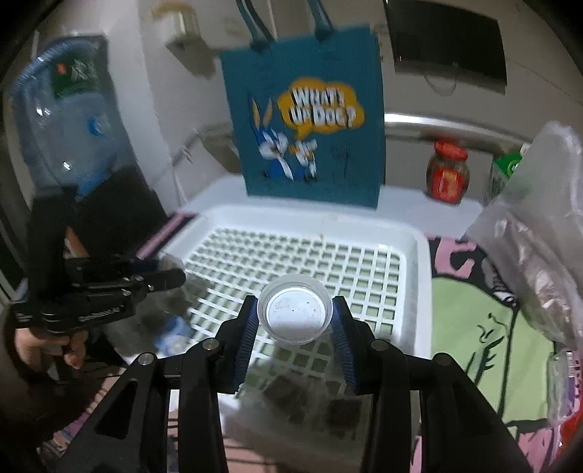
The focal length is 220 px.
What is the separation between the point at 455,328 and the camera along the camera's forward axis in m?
0.166

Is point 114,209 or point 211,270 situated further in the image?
point 114,209

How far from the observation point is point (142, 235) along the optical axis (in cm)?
47.8

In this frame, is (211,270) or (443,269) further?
(211,270)

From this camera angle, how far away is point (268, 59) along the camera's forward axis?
0.273m

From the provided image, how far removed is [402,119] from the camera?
1.084ft

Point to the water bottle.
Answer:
[65,112]

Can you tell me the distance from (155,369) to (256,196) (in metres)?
0.409

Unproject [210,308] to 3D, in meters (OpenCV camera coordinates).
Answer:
(-0.089, 0.069, 0.222)

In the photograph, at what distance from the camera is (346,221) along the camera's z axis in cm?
26.7

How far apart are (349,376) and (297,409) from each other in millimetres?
84

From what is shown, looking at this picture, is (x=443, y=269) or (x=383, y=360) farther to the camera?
(x=443, y=269)

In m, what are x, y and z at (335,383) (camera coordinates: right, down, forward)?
(0.033, 0.107, 0.146)

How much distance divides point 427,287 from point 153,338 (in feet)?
0.892

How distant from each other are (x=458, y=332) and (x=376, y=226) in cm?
15.4

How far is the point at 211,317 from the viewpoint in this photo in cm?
21.2

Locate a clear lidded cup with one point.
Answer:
(294, 314)

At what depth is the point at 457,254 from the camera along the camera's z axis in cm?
23.2

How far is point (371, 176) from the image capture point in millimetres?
329
